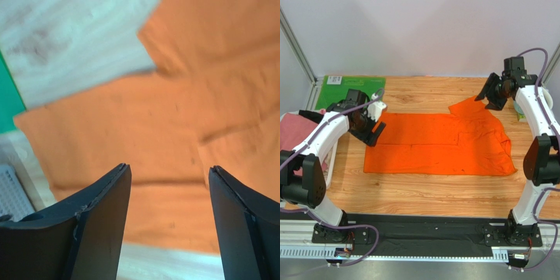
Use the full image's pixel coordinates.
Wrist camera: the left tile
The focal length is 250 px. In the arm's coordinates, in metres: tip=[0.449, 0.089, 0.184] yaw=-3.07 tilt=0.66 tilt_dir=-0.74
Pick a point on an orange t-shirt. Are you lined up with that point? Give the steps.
Orange t-shirt: at (251, 134)
Going straight down, the gripper lands at: (241, 100)
Offset right in the image ≈ 0.015 m
Offset up in the image ≈ -0.039 m
Image right, in the arm's axes = (cos(yaw), sin(yaw)) = (cos(-3.07), sin(-3.07)) = (-0.997, -0.072)
Image up, in the arm's axes = (-sin(yaw), cos(yaw)) = (0.072, -0.997)
Move = offset right × image right + offset up × image up = 0.015 × (-0.997, -0.072) + (-0.039) × (0.072, -0.997) = (-0.018, 0.038) m
Goal = tip + move = (0.449, 0.089) + (-0.018, 0.038) = (0.431, 0.127) m
Distance to move = √((-0.018)² + 0.038²) = 0.042 m
Lined up (within 0.02 m)? 0.042 ≥ 0.02, so no
